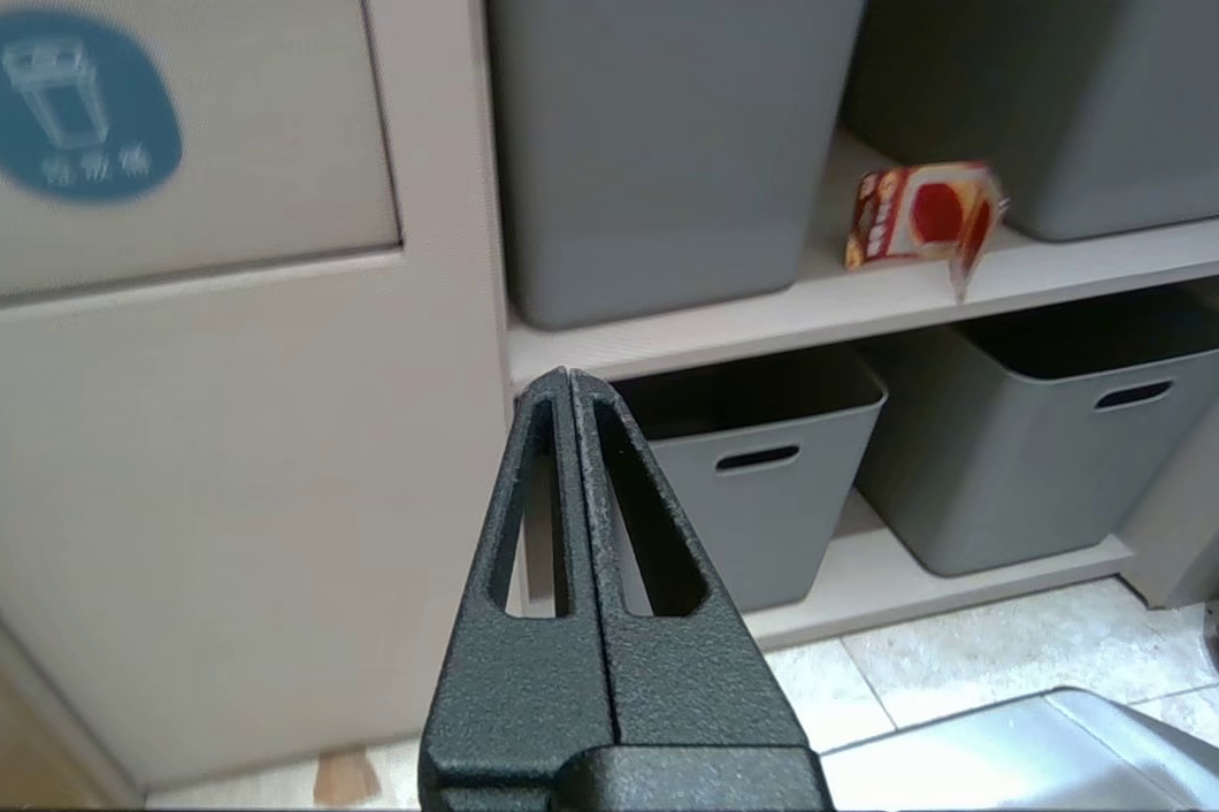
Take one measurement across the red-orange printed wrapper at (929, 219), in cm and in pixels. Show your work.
True size ≈ 10.2 cm
Endpoints: (857, 198), (989, 237)
Apparent size = √((989 − 857)² + (237 − 198)²) = 138 px
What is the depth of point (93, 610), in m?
0.581
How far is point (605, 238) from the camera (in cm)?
54.3
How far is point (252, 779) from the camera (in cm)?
77.9
